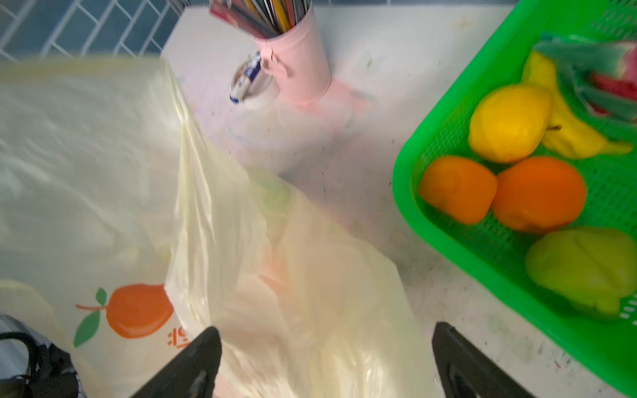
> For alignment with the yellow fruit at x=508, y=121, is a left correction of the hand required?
No.
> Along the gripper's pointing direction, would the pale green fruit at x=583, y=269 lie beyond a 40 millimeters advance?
Yes.
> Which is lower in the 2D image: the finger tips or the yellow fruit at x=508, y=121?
The finger tips.
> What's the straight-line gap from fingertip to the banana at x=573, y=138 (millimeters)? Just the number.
332
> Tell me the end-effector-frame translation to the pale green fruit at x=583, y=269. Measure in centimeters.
21.9 right, 3.9 down, 8.1 forward
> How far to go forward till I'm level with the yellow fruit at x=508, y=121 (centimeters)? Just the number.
17.4
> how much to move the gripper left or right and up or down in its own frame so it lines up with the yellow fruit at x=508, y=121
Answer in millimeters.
188 right, 59 up
